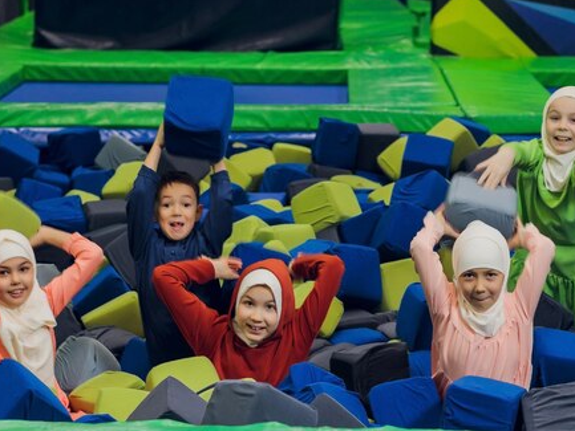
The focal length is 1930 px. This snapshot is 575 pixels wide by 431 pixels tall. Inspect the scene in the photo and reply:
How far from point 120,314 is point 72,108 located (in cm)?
333

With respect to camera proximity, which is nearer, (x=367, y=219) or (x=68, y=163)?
(x=367, y=219)

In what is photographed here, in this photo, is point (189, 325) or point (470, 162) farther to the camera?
point (470, 162)

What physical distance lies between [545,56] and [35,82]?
9.98 ft

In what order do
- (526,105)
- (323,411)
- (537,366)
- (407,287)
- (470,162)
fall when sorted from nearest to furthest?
(323,411), (537,366), (407,287), (470,162), (526,105)

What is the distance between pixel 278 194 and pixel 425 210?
1427mm

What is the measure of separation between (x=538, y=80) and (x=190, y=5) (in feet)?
8.11

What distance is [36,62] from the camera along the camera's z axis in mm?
11194

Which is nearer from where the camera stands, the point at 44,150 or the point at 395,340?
the point at 395,340

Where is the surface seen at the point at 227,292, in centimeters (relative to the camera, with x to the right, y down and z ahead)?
(-18, 23, 575)

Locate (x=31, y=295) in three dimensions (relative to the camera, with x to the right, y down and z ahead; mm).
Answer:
(-684, 213, 5172)

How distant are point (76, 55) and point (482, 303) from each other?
7163 millimetres

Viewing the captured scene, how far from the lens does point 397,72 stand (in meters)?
10.9

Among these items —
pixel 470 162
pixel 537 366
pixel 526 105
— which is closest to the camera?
pixel 537 366

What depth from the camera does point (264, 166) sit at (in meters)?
8.26

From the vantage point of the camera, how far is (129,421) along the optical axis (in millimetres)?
4225

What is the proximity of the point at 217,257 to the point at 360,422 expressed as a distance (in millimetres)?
1525

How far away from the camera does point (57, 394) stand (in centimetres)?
505

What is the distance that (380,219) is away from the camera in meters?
6.69

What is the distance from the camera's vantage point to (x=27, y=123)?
8992mm

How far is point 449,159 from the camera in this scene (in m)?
7.58

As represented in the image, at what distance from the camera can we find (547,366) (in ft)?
16.7

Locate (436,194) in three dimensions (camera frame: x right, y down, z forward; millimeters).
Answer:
(519, -74, 6737)
